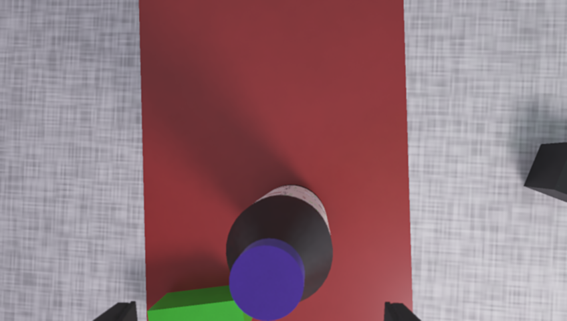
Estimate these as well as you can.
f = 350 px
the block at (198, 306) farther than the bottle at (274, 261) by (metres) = 0.130
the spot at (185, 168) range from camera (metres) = 0.311
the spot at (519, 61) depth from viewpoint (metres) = 0.288
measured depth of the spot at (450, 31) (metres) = 0.293
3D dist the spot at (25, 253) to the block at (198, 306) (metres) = 0.183
